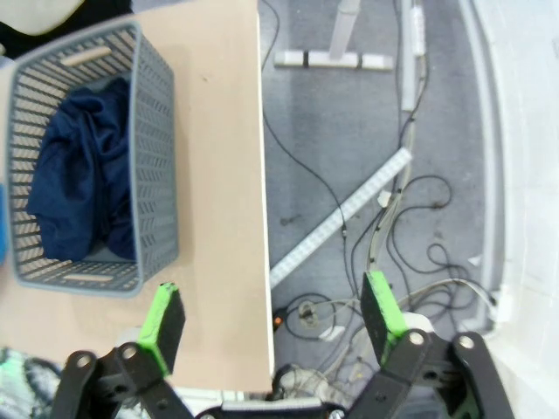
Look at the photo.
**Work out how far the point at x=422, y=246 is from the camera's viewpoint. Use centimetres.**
About 125.0 cm.

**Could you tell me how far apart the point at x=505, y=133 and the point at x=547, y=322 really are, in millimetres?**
About 795 mm.

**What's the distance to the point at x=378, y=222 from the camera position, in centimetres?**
About 127.6 cm.

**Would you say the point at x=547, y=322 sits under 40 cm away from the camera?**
No.

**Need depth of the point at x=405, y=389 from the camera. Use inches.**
About 3.0 in.

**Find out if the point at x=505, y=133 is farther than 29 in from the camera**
Yes.

